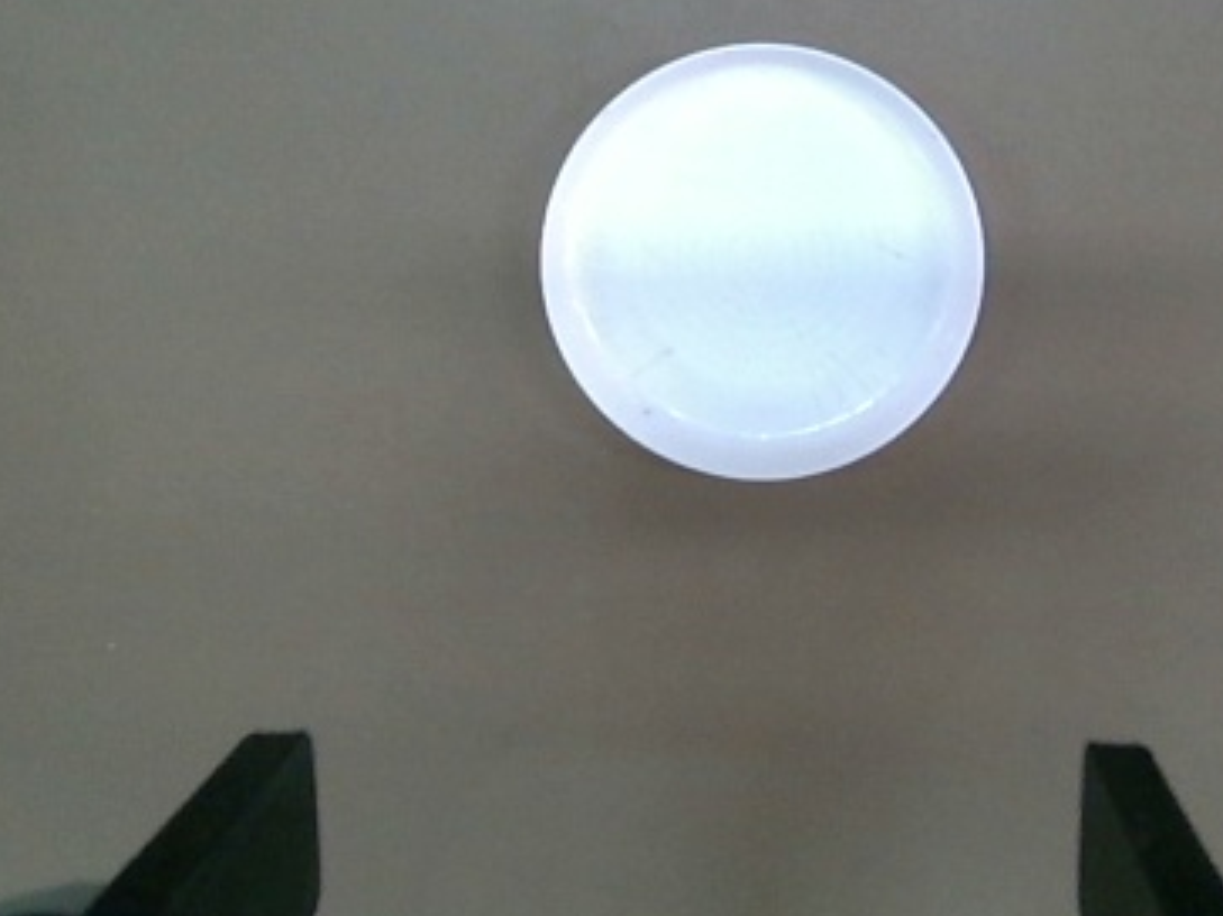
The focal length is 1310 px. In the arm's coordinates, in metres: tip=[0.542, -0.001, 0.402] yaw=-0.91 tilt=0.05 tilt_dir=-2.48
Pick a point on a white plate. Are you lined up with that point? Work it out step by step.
White plate: pixel (763, 234)
Spot straight below the gripper: (762, 284)
Offset right in the image ~ 0.000 m
Offset up in the image ~ 0.021 m
Image right, in the arm's axes = (cos(yaw), sin(yaw)) = (cos(-0.91), sin(-0.91)) = (0.614, -0.790)
Image up, in the arm's axes = (-sin(yaw), cos(yaw)) = (0.790, 0.614)
Move = offset right * image right + offset up * image up = 0.000 * (0.614, -0.790) + 0.021 * (0.790, 0.614) = (0.017, 0.013) m
New position = tip + move = (0.542, -0.001) + (0.017, 0.013) = (0.559, 0.012) m
Length of the move = sqrt(0.017**2 + 0.013**2) = 0.021 m
Lined up (within 0.02 m)? 0.021 >= 0.02, so no
